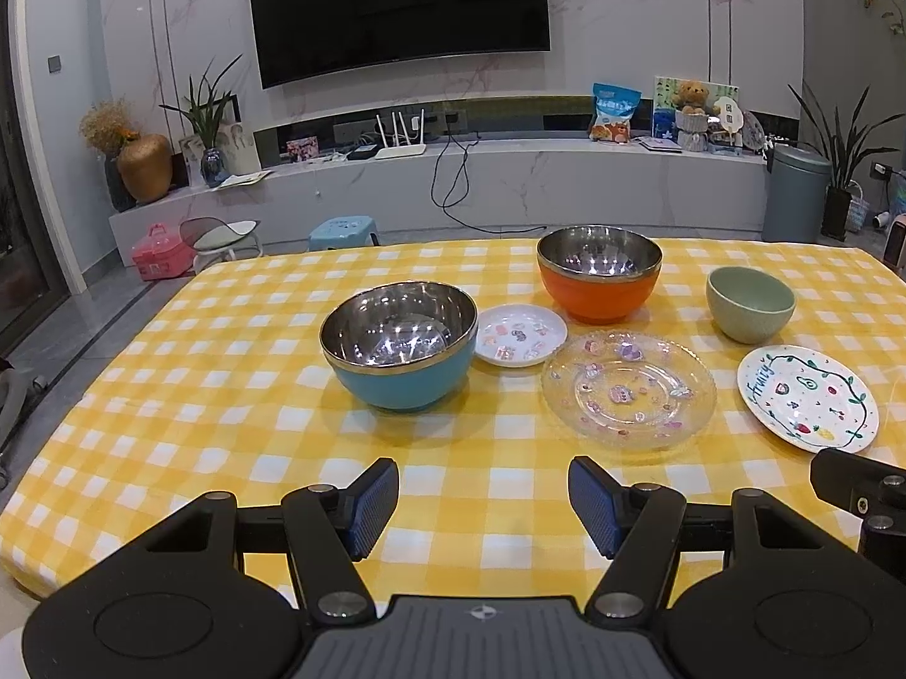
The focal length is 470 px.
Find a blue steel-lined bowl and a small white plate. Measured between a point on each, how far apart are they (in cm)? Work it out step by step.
Blue steel-lined bowl: at (401, 345), depth ≈ 39.7 cm
Small white plate: at (516, 334), depth ≈ 46.0 cm
Offset across the image ≈ 10.3 cm
Depth offset = 46.0 − 39.7 = 6.3 cm
Total distance = √(offset across the image² + depth offset²) = √(10.3² + 6.3²) = 12.1 cm
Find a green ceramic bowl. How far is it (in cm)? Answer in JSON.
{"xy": [748, 319], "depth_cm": 39.4}
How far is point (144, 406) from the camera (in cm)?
40.3
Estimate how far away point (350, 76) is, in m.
1.665
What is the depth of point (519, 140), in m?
1.753
